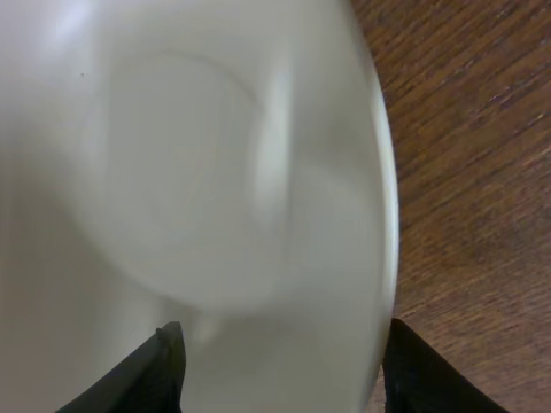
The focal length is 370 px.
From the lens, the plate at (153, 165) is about 6.1 inches away.
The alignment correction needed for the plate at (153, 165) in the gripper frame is 2.0 inches left and 0.9 inches up.
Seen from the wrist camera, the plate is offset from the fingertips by 2.0 inches left.
